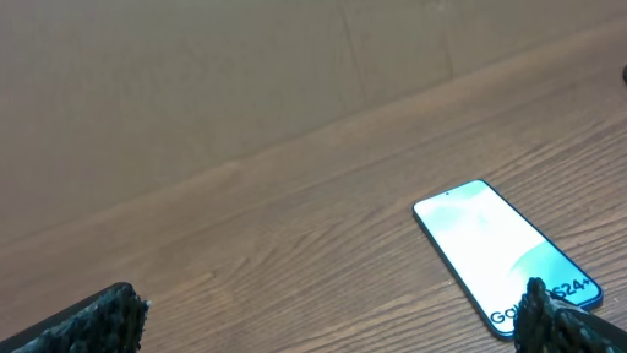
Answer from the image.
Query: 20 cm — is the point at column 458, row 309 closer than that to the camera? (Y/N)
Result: N.
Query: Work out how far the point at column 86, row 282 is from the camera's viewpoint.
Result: Maybe 47.6 cm.
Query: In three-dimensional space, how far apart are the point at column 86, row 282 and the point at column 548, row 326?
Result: That's roughly 51.1 cm.
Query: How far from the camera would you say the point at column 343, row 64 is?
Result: Roughly 60.0 cm from the viewpoint.
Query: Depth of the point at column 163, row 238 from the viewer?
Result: Close to 50.3 cm.
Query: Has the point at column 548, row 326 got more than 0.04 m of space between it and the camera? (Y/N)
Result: Y.
